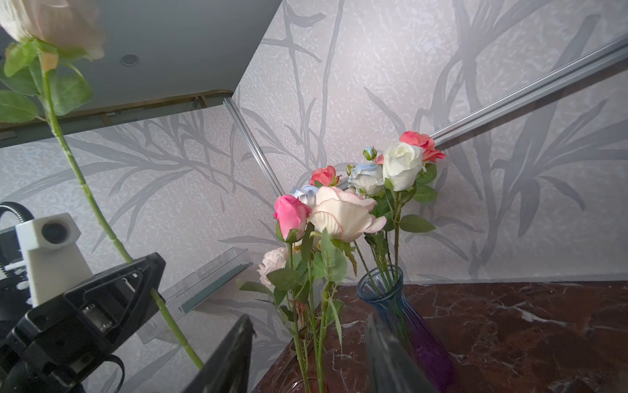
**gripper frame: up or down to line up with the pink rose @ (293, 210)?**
Down.

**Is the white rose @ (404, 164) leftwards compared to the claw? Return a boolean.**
False

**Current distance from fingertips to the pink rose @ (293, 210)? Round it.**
19 cm.

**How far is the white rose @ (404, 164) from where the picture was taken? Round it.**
About 27 cm.

